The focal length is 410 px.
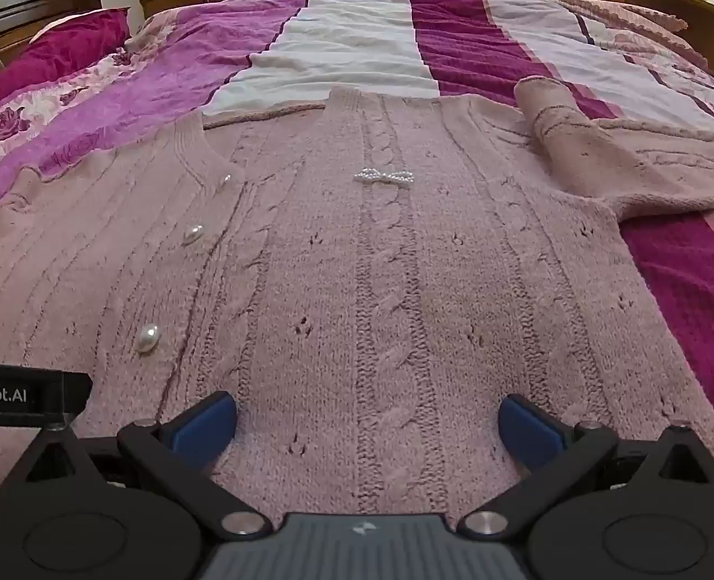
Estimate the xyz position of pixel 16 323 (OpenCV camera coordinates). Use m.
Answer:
(-0.203, 0.018, 0.183)

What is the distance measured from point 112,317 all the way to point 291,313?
0.093 metres

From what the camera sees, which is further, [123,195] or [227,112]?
[227,112]

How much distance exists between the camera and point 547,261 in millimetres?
178

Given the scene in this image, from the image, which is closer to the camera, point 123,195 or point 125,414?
point 125,414

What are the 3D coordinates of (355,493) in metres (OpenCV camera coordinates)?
(-0.001, 0.062, 0.115)

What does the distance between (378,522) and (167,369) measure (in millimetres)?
124

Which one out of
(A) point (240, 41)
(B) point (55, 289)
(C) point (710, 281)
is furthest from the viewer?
(A) point (240, 41)

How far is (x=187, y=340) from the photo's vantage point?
16.2 cm

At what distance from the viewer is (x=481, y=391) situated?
137 millimetres

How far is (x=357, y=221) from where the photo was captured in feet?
0.690

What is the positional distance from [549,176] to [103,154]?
0.425 meters

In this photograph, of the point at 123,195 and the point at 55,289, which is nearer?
the point at 55,289

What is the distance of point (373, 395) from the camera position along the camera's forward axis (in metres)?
0.139

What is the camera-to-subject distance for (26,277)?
217 millimetres

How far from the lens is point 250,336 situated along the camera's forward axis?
0.161 metres

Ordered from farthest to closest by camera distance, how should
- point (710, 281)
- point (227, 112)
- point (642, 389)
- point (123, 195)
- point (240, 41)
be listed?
point (240, 41) → point (227, 112) → point (123, 195) → point (710, 281) → point (642, 389)

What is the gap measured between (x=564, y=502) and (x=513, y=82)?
439 mm

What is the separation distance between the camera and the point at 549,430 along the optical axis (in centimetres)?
8.7

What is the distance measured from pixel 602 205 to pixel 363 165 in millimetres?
152

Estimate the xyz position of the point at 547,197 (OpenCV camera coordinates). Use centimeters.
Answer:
(11.0, -5.5, 21.9)

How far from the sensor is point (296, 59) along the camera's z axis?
54.9 centimetres

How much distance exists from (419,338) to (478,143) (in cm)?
19.0
